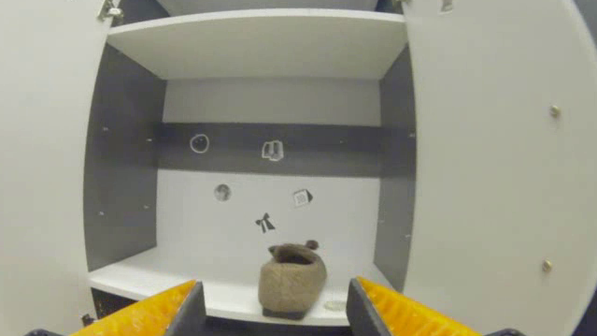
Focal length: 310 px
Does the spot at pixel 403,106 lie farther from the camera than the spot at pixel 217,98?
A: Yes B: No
B
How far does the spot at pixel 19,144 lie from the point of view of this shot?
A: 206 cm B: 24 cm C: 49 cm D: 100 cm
B
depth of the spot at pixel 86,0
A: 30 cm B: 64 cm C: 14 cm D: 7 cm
A
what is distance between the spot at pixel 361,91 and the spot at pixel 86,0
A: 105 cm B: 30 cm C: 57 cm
C
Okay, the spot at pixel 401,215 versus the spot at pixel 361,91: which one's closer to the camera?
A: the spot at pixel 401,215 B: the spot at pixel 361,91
A
